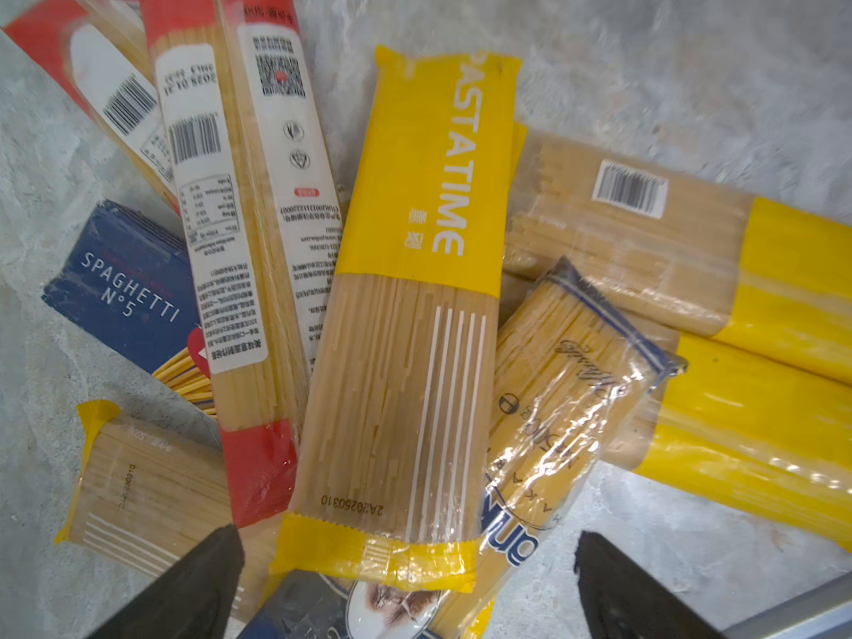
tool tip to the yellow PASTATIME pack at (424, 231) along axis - 11.8 centimeters
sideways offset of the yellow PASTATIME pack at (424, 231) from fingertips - 0.5 centimeters to the right
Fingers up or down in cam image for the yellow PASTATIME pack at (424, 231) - Up
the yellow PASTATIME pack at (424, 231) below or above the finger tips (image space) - Above
